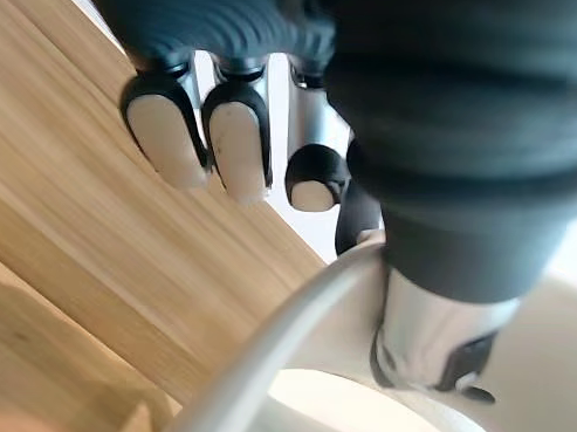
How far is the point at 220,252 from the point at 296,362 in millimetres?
49

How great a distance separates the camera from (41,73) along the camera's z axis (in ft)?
0.307

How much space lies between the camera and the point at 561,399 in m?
0.126

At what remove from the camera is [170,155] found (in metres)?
0.096

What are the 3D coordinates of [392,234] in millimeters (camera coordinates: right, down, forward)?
(20, 4, 68)

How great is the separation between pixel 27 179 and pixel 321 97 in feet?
0.275

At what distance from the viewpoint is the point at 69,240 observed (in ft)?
0.335

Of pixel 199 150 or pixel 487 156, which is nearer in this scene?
pixel 487 156

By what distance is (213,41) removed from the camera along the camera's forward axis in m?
0.074

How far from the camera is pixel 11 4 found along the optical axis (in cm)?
8.8

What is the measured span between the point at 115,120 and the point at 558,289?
132 mm

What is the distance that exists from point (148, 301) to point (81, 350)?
0.075 feet

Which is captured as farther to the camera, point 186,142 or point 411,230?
point 186,142

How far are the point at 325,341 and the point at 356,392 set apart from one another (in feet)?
0.110

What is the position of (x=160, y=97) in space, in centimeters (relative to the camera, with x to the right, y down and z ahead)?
(-3.0, -2.8, 8.3)

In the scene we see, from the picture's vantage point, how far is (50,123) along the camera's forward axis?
96mm

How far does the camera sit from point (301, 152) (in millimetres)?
98

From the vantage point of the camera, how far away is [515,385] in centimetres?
12.5

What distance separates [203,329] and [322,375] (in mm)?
48

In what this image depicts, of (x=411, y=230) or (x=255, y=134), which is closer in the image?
(x=411, y=230)

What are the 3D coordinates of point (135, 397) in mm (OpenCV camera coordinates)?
(-48, 57, 108)
